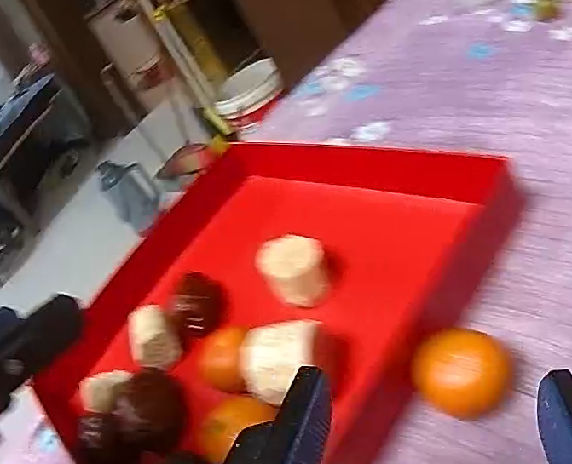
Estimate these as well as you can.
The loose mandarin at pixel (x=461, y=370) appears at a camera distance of 6.8in.
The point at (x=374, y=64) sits 18.0in from the camera.
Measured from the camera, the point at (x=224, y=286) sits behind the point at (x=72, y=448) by 2.6in.
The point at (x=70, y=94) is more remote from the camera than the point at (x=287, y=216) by 129.8in.
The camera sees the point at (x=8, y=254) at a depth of 132.5in.
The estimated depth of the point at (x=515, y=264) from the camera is 8.7in.
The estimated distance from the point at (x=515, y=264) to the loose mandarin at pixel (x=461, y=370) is 2.9in.
